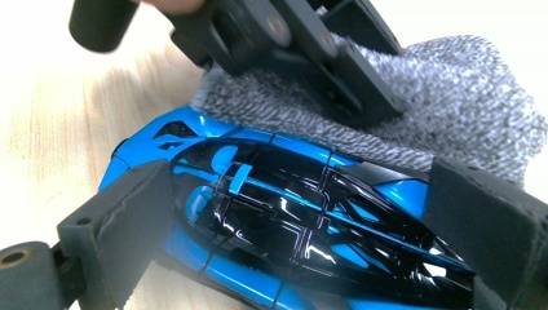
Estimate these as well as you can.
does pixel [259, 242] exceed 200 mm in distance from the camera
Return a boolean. false
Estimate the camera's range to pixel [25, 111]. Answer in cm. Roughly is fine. Looks like 15 cm.
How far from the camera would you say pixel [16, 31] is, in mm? Roughly 186 mm.
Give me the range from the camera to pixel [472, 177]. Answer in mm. 65 mm, roughly.
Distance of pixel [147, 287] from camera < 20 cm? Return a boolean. true
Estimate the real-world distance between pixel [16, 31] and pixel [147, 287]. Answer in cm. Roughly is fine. 20 cm
